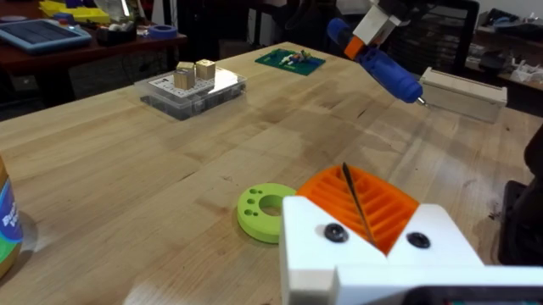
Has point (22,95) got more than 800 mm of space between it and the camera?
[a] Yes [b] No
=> a
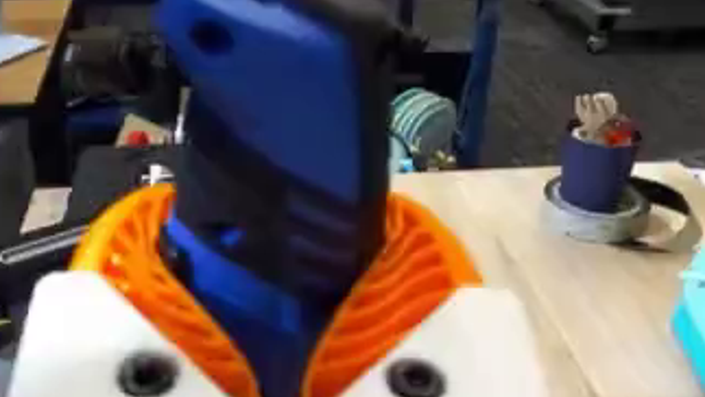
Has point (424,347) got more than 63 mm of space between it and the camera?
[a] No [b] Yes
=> b
